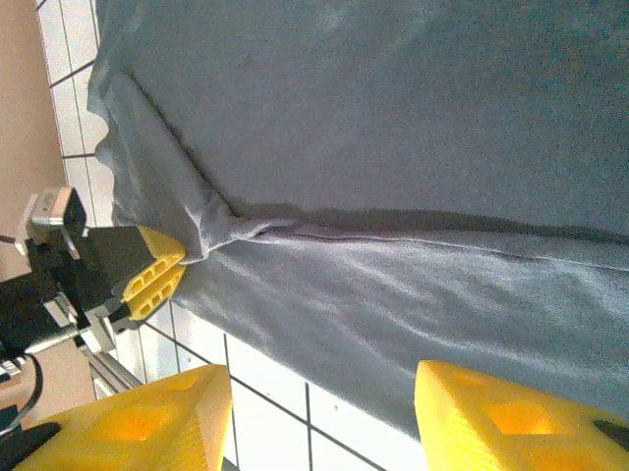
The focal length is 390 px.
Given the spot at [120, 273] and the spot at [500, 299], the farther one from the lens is the spot at [120, 273].
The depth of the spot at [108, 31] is 15 inches.
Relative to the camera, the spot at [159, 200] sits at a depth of 15 inches.
